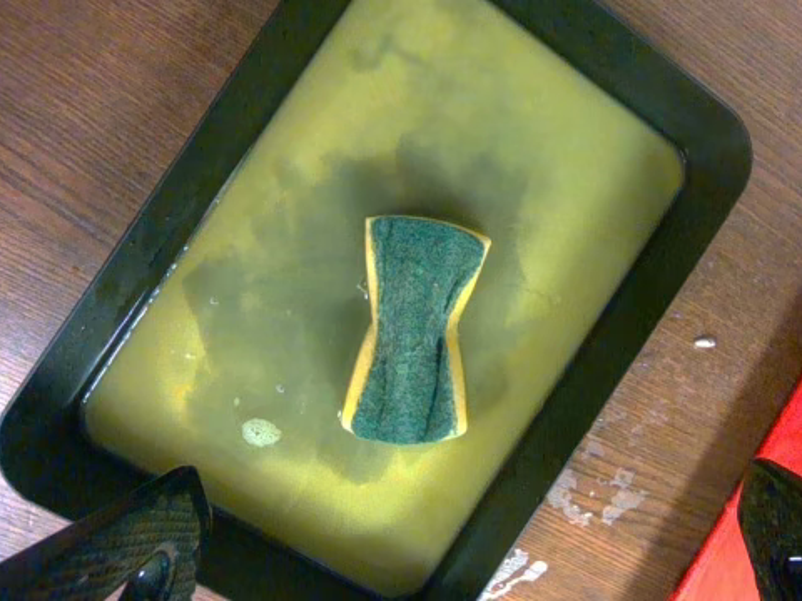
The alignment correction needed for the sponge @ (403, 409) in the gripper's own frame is 2.9 centimeters left and 6.2 centimeters down.
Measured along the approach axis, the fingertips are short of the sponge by 10.5 centimeters.
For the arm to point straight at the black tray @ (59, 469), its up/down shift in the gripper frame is 7.5 centimeters down.
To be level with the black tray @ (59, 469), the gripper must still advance 8.4 centimeters.
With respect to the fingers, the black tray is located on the left.
